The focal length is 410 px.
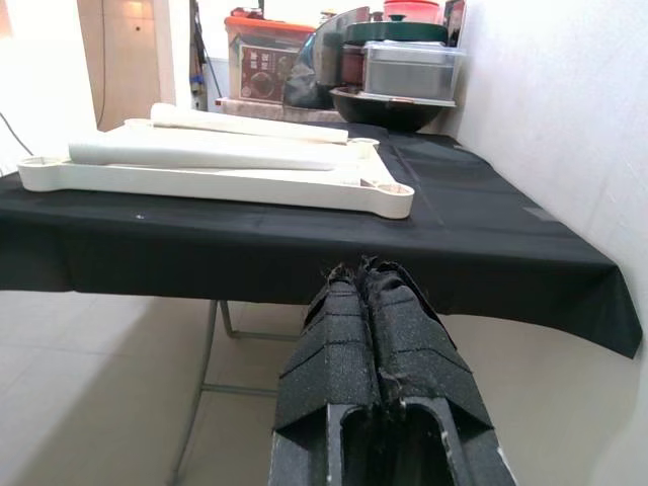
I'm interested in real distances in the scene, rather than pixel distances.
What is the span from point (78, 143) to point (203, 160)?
0.528ft

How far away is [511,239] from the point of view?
0.529 m

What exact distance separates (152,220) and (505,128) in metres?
0.727

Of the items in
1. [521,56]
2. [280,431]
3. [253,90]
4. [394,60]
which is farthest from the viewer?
[253,90]

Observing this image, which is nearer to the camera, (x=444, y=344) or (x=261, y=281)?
(x=444, y=344)

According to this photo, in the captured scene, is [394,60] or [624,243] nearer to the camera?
[624,243]

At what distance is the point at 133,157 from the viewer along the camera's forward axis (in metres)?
0.562

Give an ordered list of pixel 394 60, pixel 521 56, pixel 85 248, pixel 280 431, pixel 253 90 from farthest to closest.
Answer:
pixel 253 90 > pixel 394 60 > pixel 521 56 > pixel 85 248 > pixel 280 431

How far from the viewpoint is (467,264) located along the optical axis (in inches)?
18.97

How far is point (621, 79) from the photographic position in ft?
1.758

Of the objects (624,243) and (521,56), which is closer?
(624,243)

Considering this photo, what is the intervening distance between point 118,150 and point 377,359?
1.916 feet

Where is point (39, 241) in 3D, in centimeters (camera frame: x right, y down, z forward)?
(-33.6, 0.3, 48.6)

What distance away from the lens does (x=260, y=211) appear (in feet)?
1.797

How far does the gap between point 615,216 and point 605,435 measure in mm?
271

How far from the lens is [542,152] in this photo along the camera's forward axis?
0.715 m

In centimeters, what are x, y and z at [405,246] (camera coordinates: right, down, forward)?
(9.4, 0.9, 48.7)

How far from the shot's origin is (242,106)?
158.1cm

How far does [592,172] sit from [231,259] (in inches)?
19.78

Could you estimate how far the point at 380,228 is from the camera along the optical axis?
1.742 ft

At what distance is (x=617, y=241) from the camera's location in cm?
51.9

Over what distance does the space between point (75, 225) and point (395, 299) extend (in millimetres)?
502

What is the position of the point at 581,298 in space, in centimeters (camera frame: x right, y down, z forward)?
(30.0, 6.9, 48.3)
